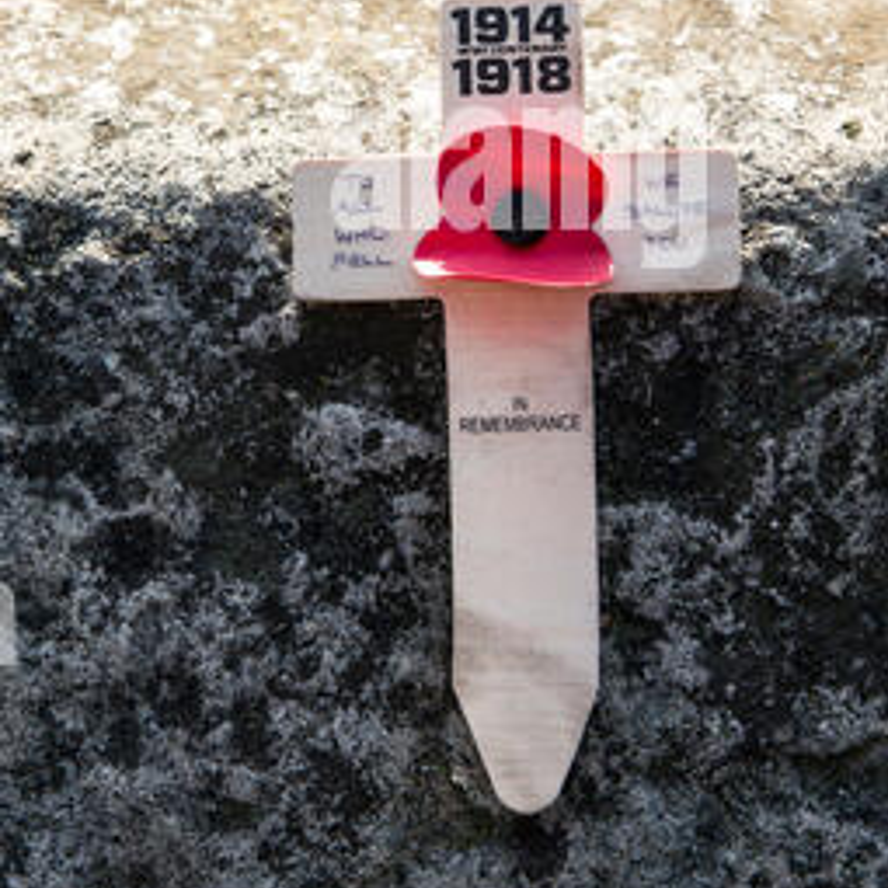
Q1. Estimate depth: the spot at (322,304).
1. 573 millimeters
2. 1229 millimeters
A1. 1

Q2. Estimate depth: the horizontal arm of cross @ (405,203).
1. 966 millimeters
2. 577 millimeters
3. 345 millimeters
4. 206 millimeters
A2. 2

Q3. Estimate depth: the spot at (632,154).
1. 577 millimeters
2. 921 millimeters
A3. 1

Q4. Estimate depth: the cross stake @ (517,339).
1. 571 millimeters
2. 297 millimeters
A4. 1

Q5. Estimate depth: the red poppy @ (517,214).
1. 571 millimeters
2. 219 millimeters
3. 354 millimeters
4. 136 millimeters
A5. 1

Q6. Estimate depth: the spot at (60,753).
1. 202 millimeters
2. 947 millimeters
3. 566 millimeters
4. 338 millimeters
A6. 3

